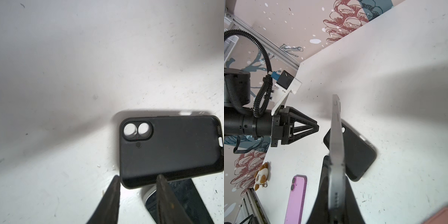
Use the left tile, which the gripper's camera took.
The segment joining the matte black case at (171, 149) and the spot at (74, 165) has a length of 116mm.
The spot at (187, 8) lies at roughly 147mm from the camera.
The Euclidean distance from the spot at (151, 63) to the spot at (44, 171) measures 162mm.
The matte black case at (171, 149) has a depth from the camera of 154mm.
